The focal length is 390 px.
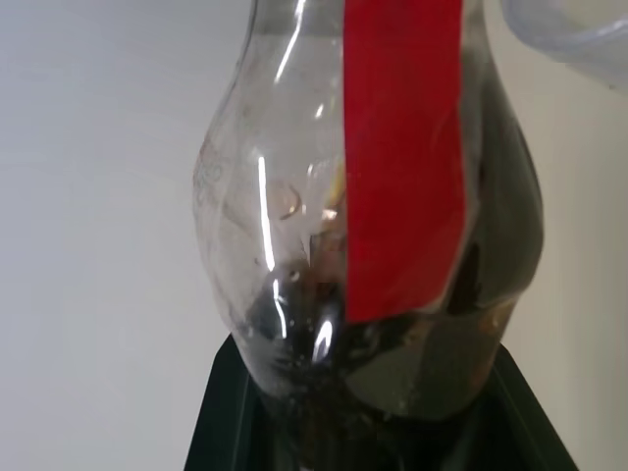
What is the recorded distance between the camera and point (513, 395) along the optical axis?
67mm

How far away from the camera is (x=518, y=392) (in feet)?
0.22

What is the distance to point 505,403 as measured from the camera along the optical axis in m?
0.07

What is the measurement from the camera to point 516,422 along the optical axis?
2.47 inches

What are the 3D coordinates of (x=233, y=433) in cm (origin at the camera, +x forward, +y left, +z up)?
(5.8, 1.2, -2.9)

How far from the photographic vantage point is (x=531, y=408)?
6.6 centimetres

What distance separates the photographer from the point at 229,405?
0.06 metres

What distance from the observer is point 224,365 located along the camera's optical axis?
6.8 centimetres

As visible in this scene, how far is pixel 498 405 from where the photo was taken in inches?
2.59

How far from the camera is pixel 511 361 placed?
7.6cm
